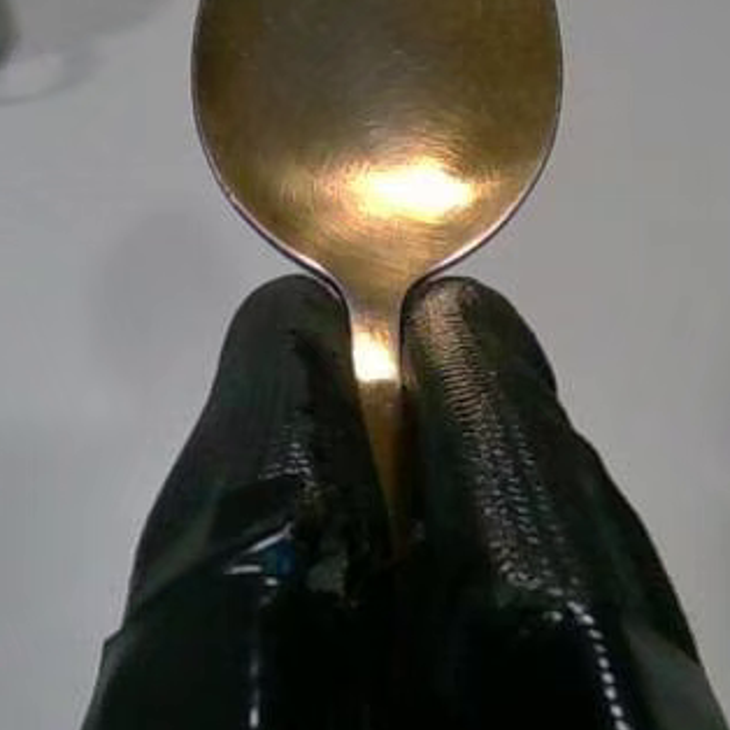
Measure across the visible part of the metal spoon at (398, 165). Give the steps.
Physical size ≈ 4.1 cm
Opposite edges: (194, 88), (512, 208)
Size in the image = √((512 - 194)² + (208 - 88)²) = 340 px
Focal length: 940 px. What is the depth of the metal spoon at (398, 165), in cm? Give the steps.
Depth = focal length · physical size / size in the image = 940 · 4.1 / 340 = 11.3 cm
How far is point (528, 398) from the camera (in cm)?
7.5
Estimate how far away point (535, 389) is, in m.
0.077
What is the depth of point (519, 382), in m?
0.077
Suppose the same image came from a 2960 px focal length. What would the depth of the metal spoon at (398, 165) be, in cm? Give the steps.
Depth = focal length · physical size / size in the image = 2960 · 4.1 / 340 = 35.7 cm
